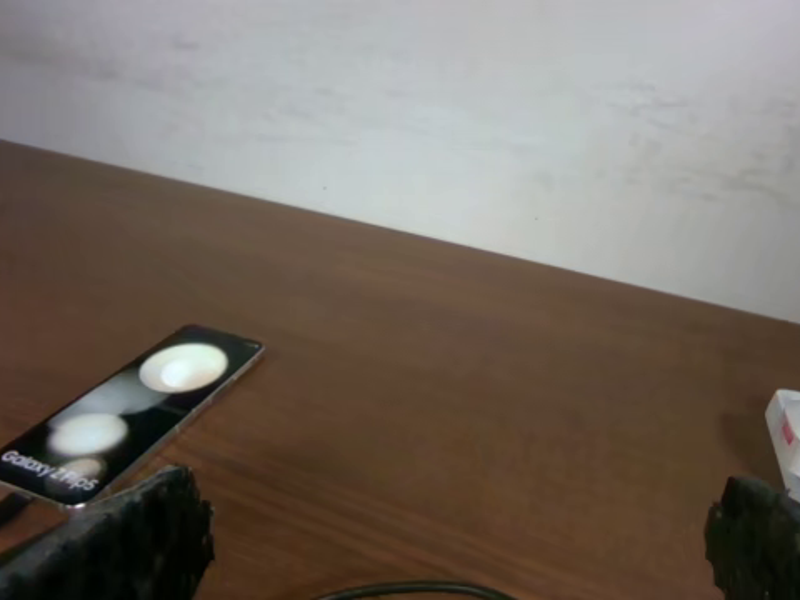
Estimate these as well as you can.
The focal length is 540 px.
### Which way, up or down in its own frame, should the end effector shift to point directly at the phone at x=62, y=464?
down

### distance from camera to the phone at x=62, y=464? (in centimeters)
29.4

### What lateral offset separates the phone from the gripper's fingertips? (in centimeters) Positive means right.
-22.1

